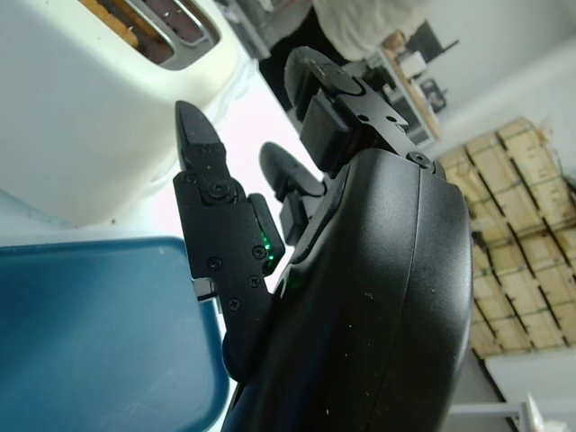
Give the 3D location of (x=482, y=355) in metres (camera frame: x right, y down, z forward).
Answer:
(2.321, 1.644, 3.069)

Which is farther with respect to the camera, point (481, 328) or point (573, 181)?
point (481, 328)

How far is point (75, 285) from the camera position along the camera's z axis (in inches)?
7.72

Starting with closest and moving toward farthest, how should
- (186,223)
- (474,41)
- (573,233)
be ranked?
(186,223), (573,233), (474,41)

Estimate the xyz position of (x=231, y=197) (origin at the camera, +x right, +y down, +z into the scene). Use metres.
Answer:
(-0.015, -0.005, 0.085)

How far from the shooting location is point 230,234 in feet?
0.262

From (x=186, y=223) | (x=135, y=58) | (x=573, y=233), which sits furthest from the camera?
(x=573, y=233)

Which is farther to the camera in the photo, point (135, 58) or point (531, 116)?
point (531, 116)

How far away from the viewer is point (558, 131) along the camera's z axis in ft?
8.810

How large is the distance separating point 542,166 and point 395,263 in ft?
12.222

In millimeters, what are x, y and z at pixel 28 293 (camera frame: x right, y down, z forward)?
(-167, 54, 176)

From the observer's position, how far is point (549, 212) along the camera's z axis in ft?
8.661

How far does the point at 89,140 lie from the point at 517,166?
3730 mm

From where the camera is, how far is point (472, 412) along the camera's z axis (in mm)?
1259

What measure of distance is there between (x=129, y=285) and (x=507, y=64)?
161.06 inches

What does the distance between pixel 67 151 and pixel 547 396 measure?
4.391 m

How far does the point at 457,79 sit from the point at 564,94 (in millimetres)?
1028

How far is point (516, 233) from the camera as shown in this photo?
2.824m

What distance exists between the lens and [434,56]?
3.255m

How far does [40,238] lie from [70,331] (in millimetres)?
72

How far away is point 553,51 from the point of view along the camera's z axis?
8.708 feet

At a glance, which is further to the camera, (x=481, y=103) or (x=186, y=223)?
(x=481, y=103)

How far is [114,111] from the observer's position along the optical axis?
0.126 metres
